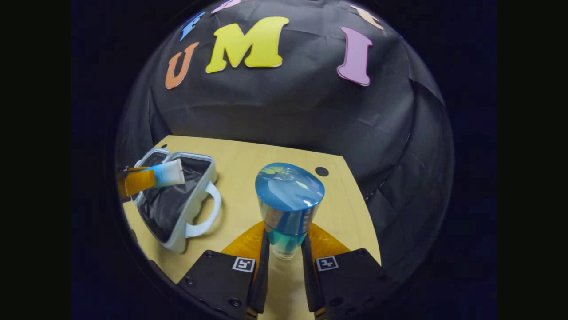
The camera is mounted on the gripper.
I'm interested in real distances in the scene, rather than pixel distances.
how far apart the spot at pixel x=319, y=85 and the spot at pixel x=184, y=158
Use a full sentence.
The actual distance between the spot at pixel x=319, y=85 and the spot at pixel x=184, y=158 is close to 59.9 centimeters.
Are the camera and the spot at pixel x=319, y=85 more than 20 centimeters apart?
Yes.
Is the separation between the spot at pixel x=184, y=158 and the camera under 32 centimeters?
No.
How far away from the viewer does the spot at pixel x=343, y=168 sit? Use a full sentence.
The estimated depth of the spot at pixel x=343, y=168 from the camera is 58.5 centimeters.
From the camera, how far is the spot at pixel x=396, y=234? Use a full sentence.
The camera is separated from the spot at pixel x=396, y=234 by 58.1 centimeters.
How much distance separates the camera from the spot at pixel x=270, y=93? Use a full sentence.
The spot at pixel x=270, y=93 lies at roughly 52.7 centimeters from the camera.
